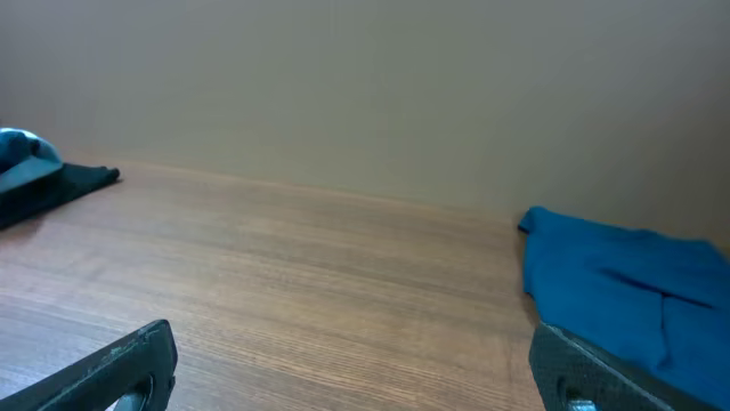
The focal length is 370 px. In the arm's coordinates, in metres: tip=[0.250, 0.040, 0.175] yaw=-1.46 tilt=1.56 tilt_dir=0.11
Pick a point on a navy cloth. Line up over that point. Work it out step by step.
Navy cloth: pixel (627, 285)
Going straight down, the gripper lands: below the image
Offset right in the image ~ 0.303 m
Offset up in the image ~ 0.261 m
Image right, in the arm's axes = (cos(yaw), sin(yaw)) = (cos(-1.46), sin(-1.46)) = (0.111, -0.994)
Image up, in the arm's axes = (-sin(yaw), cos(yaw)) = (0.994, 0.111)
Move = offset right * image right + offset up * image up = 0.303 * (0.111, -0.994) + 0.261 * (0.994, 0.111) = (0.293, -0.272) m
Goal = tip + move = (0.250, 0.040) + (0.293, -0.272) = (0.543, -0.232) m
Length of the move = sqrt(0.293**2 + (-0.272)**2) = 0.400 m
Already lined up (within 0.02 m)? 0.400 >= 0.02, so no
